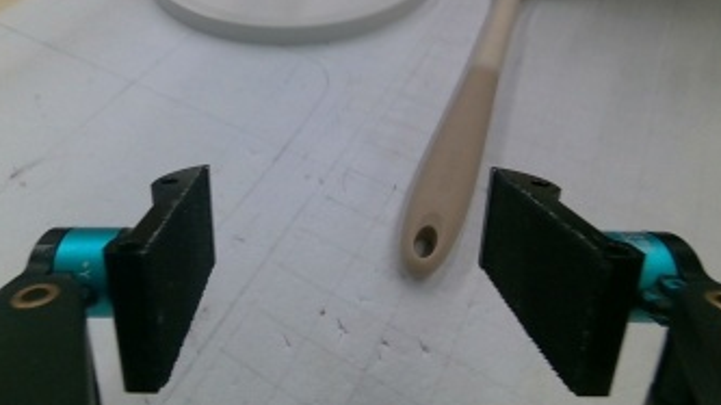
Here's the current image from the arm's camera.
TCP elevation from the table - 3.2 inches
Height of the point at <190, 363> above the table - 0.0 inches
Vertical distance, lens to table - 6.8 inches
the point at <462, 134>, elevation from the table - 0.6 inches
